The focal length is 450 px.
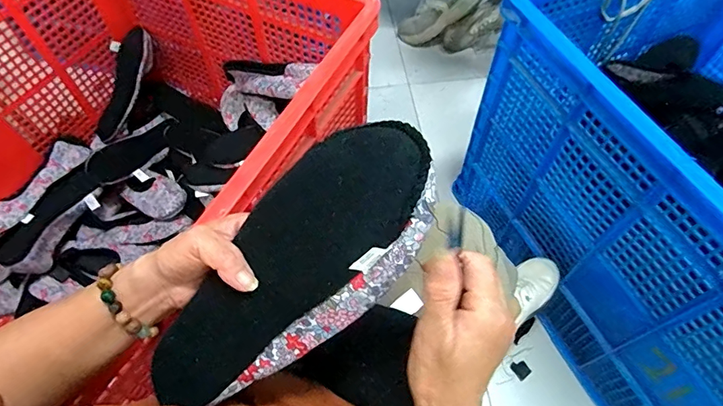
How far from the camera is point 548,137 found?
77.0 cm

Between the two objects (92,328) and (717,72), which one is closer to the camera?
(92,328)

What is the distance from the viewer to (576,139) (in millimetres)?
703

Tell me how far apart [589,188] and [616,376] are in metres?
0.393

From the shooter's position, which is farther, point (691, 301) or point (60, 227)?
point (60, 227)

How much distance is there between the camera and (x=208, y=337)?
0.330 metres

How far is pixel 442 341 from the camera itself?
0.879 feet

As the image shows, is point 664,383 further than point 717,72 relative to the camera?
No

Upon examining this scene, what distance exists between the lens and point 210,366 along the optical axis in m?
0.326

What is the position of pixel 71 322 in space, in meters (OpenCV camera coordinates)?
(-0.222, 0.092, 0.338)

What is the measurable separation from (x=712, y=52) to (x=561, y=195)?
2.304 ft

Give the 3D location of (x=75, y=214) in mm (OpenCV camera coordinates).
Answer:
(-589, 24, 920)

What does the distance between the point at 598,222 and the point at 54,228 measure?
39.69 inches

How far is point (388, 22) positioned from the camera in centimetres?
149.2

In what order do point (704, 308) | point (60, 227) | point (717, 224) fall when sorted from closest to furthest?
point (717, 224) < point (704, 308) < point (60, 227)

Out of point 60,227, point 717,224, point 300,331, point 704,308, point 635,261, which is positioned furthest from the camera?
point 60,227

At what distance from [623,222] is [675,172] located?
12.7 cm

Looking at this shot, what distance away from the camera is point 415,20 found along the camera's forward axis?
1.413 meters

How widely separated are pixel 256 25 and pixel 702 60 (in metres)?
1.082

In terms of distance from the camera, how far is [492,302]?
0.275m

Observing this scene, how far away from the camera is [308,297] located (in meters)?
0.302

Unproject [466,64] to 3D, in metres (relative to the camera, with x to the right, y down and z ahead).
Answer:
(0.318, -0.421, 1.405)

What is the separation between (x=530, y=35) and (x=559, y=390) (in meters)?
0.685
